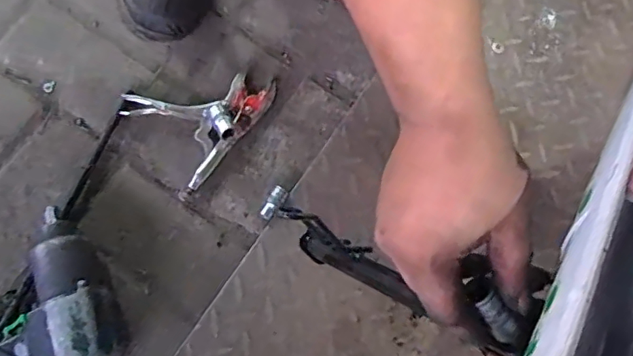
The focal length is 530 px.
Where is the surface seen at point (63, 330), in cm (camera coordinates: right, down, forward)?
(-24.1, 14.6, 50.4)

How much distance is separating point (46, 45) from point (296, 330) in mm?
454

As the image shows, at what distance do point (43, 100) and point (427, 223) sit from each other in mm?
536

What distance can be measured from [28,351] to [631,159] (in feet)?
1.773

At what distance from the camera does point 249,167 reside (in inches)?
24.72

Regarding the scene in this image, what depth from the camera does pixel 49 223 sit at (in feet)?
1.861

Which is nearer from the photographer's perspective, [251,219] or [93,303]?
[93,303]

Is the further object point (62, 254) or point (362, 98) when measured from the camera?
point (362, 98)

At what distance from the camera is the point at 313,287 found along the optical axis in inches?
23.76

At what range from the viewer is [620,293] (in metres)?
0.220

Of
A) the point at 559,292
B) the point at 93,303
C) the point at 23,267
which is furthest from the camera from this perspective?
the point at 23,267

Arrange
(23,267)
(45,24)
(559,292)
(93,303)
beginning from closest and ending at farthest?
(559,292) < (93,303) < (23,267) < (45,24)

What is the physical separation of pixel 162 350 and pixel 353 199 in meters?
0.274

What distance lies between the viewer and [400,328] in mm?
595

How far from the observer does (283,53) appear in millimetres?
665

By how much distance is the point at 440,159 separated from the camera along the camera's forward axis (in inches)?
10.75

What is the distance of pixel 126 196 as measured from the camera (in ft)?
2.030

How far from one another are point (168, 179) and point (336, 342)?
0.884 feet

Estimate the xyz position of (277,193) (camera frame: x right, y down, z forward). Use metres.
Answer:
(-0.046, 0.018, 0.611)

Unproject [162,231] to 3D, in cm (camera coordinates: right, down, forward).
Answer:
(-17.8, 6.2, 61.1)

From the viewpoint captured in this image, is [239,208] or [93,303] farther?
[239,208]

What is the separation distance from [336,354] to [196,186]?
0.248m

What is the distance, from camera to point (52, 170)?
610 mm
